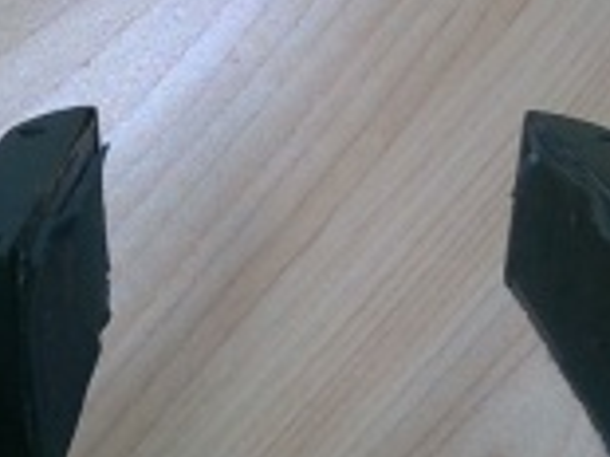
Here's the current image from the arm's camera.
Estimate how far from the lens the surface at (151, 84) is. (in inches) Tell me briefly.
Roughly 6.8 inches.
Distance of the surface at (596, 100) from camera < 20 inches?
yes
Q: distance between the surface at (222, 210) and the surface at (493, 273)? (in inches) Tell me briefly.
My estimate is 2.3 inches.
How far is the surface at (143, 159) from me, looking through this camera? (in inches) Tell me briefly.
6.6 inches or so.
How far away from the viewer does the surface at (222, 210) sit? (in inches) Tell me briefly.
Roughly 6.6 inches from the viewpoint.
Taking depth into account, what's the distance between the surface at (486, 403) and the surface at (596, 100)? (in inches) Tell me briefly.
That's roughly 3.1 inches.
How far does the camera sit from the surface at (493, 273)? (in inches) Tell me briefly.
The depth is 7.1 inches.
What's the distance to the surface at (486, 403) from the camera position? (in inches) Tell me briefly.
The depth is 6.7 inches.
